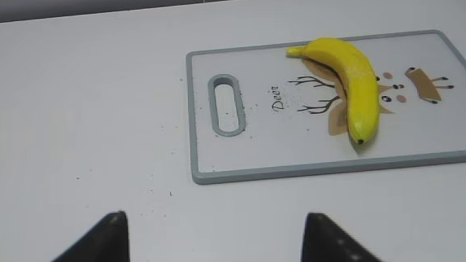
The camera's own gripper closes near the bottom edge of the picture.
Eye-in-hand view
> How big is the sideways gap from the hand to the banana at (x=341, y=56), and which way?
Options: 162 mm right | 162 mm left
162 mm right
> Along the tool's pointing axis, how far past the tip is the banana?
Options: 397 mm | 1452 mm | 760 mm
397 mm
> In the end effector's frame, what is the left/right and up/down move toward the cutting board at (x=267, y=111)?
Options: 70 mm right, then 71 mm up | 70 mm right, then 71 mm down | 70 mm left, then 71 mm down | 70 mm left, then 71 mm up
70 mm right, then 71 mm down
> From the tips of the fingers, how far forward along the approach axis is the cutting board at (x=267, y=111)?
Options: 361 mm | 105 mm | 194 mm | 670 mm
361 mm
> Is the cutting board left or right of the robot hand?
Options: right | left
right
